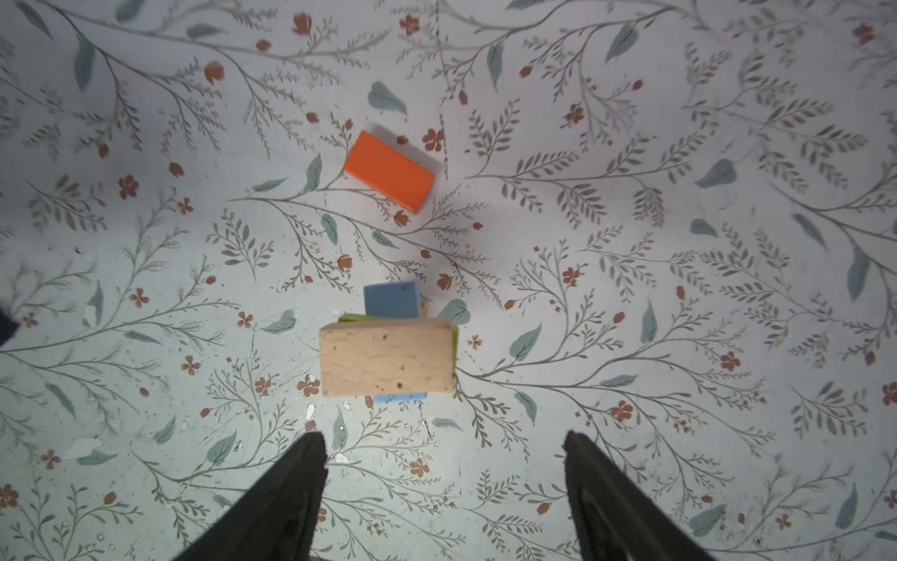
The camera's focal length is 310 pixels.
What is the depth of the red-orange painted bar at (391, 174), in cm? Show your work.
Actual span ≈ 6.2 cm
Edges: (351, 149), (426, 196)
Apparent span = √((426 − 351)² + (196 − 149)²) = 89 px
Distance from the camera = focal length × actual span ÷ apparent span = 310 × 6.2 ÷ 89 = 21.6 cm
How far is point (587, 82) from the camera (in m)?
0.23
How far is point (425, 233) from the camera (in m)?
0.24
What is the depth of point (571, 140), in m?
0.24
